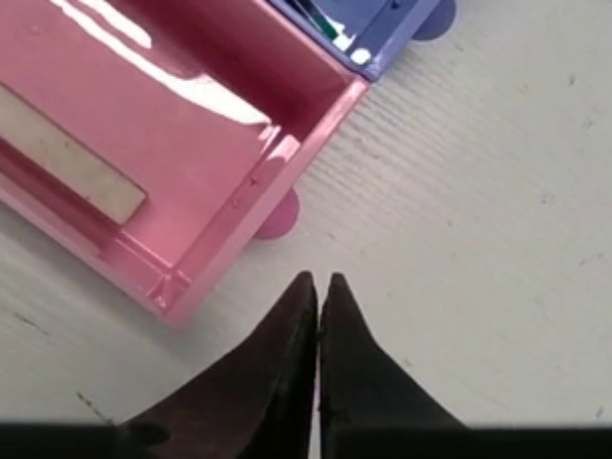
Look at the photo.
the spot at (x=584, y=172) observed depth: 10.9 in
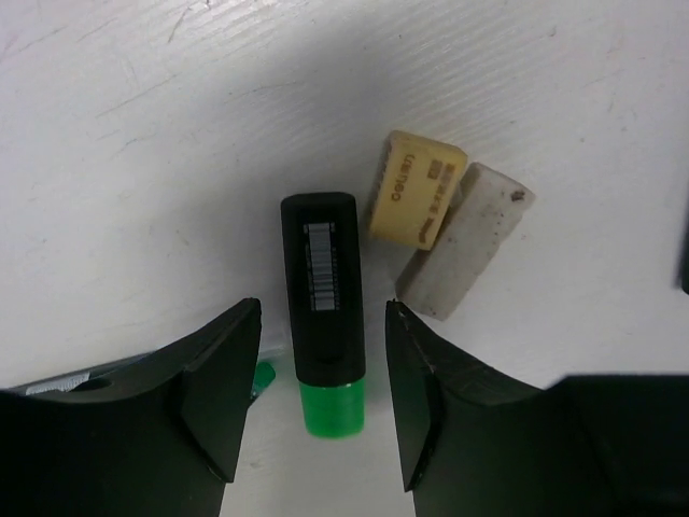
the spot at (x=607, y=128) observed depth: 5.1 in
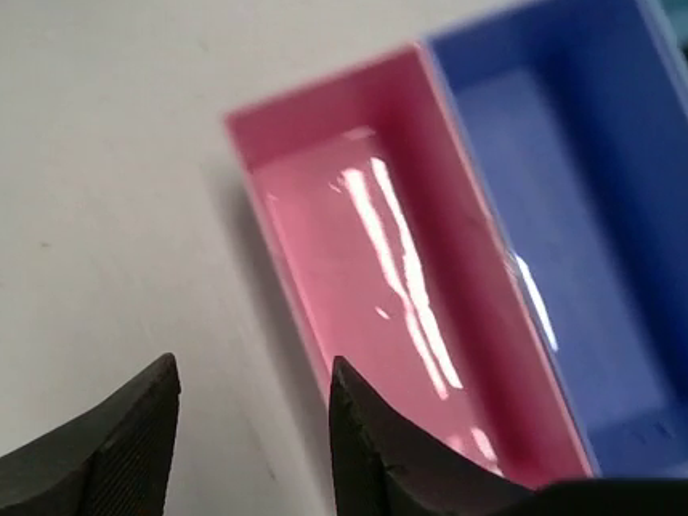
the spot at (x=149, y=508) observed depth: 4.2 in
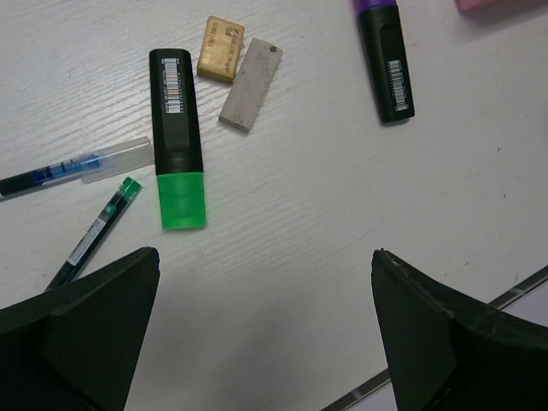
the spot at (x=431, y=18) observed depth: 11.0 in
